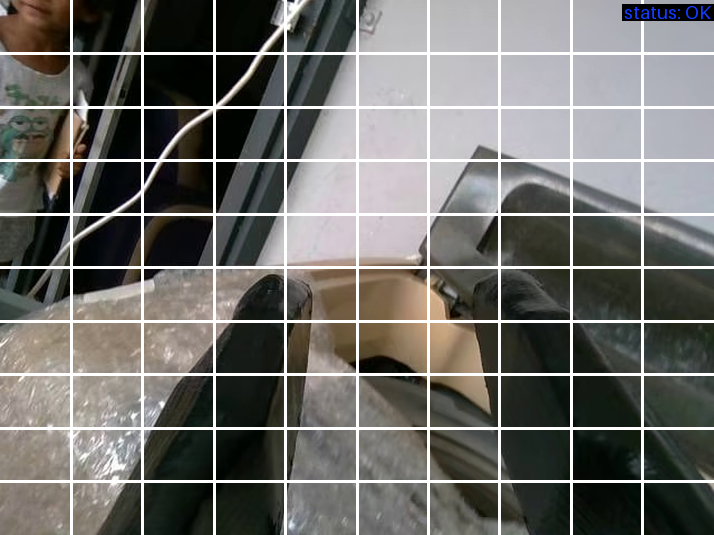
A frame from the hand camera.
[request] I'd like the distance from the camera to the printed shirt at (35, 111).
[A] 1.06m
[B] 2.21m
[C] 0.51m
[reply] [A]
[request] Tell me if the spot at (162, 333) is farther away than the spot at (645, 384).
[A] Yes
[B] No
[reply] [B]
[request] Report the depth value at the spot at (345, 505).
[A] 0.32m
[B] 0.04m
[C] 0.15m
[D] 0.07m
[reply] [C]
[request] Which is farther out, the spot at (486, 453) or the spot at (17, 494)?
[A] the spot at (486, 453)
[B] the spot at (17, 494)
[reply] [A]
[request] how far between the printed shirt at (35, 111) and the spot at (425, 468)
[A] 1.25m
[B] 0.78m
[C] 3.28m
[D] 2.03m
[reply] [A]
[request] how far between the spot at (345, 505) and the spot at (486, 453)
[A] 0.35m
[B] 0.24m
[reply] [A]
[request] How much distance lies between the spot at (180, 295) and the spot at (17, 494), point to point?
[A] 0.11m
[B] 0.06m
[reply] [A]
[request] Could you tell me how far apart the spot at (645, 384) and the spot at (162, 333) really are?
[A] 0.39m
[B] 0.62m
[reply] [A]
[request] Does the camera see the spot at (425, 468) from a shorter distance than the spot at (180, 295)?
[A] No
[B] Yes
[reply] [B]
